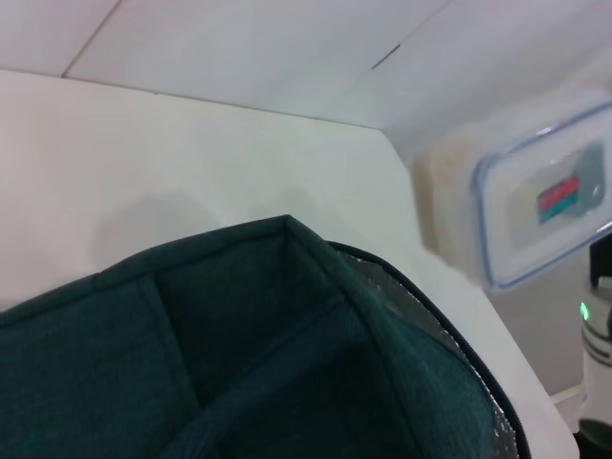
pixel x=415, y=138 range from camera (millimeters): 1069
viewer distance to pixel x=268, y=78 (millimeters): 630
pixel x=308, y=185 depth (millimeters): 687
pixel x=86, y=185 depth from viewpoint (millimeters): 432
